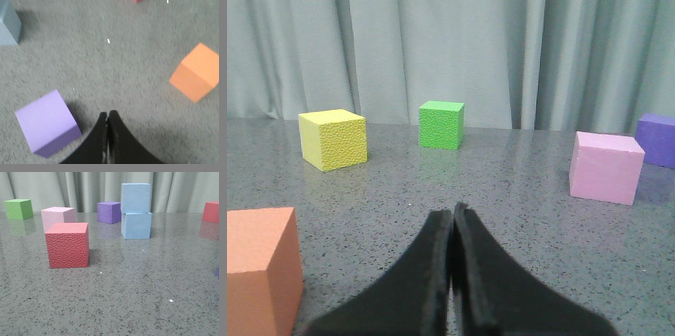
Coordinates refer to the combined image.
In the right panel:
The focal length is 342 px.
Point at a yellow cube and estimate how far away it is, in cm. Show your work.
Location: (333, 137)
Edge pixels: (301, 144), (366, 136)
Size in pixels = √((366 − 301)² + (144 − 136)²) = 65 px
Actual size ≈ 8.4 cm
Depth = focal length × actual size / size in pixels = 342 × 8.4 / 65 = 44.2 cm
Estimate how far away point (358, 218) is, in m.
0.32
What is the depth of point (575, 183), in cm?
37.3
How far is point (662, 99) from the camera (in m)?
0.65
